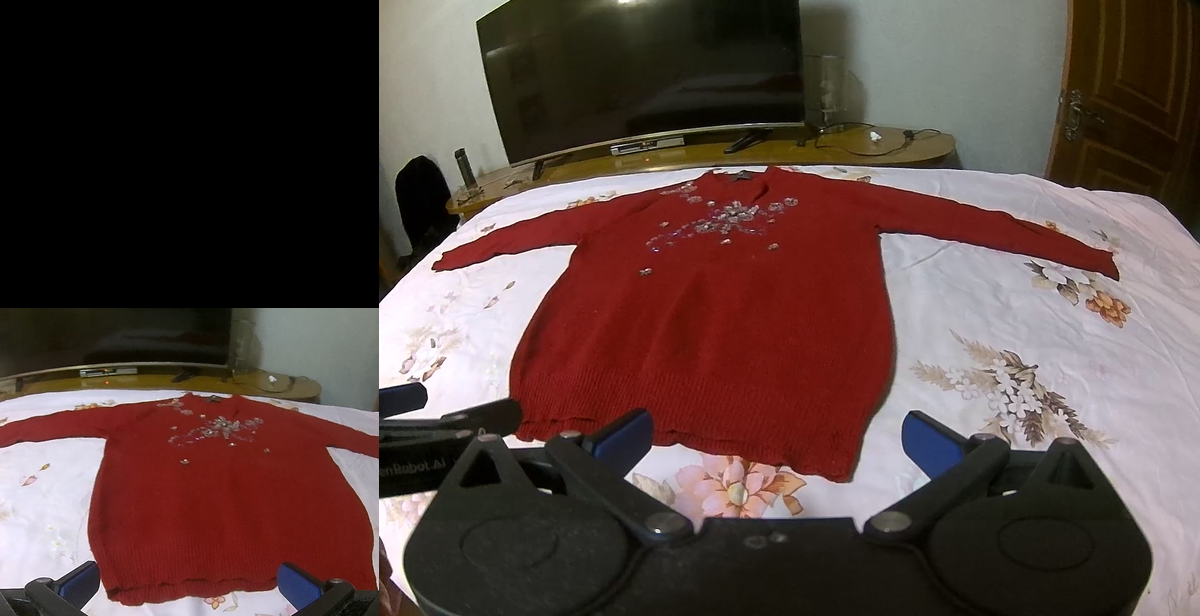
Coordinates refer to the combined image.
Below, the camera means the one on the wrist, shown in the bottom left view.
Please report the distance between the lens and the red knit sweater at (226, 509).
(1) 36.3 centimeters
(2) 69.8 centimeters
1
Judging from the image, how far is the large dark TV at (110, 310) from the red knit sweater at (226, 509)?
(1) 542.3 centimeters
(2) 100.7 centimeters
(3) 176.5 centimeters
(4) 309.4 centimeters
2
Let me know the depth of the surface at (50, 319).
(1) 204.2 centimeters
(2) 97.6 centimeters
2
what depth is the large dark TV at (110, 310) at
(1) 98.4 centimeters
(2) 181.3 centimeters
1
Report the depth value at the wooden console at (154, 381).
(1) 109.0 centimeters
(2) 53.3 centimeters
1
Find the distance between the surface at (152, 581) and the camera.
(1) 14.5 centimeters
(2) 88.6 centimeters
(3) 48.5 centimeters
(4) 26.5 centimeters
4
Seen from the camera, which is farther off, the surface at (214, 367) or the surface at (97, 615)?
(1) the surface at (214, 367)
(2) the surface at (97, 615)
1
How much further from the camera does the surface at (365, 386) appear to be than the surface at (377, 465)?
(1) 128.1 centimeters
(2) 83.7 centimeters
2
